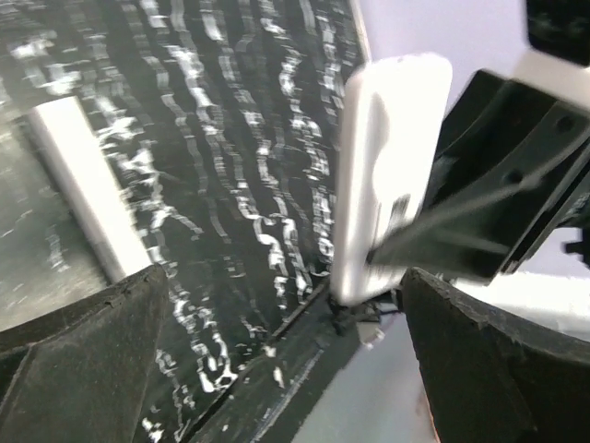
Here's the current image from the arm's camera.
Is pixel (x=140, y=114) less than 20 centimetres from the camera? No.
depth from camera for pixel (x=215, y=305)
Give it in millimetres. 402 millimetres.
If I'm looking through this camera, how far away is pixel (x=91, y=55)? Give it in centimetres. It's about 31.6 centimetres away.
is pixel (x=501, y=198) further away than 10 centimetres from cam Yes.
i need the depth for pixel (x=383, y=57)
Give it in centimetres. It's roughly 74.8 centimetres from the lens.
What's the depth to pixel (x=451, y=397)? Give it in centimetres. Maybe 10.6 centimetres.
